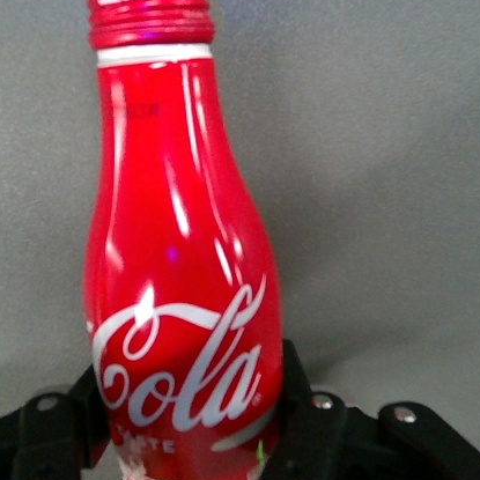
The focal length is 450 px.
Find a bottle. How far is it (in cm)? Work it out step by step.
Location: (181, 288)
Edge pixels: (91, 222), (259, 217)
Span in pixels = √((259 − 91)² + (222 − 217)²) = 168 px
Real span ≈ 3.9 cm
Distance = focal length × real span / span in pixels = 450 × 3.9 / 168 = 10.4 cm
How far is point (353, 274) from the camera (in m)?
0.143
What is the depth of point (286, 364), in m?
0.127
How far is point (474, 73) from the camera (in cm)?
12.7
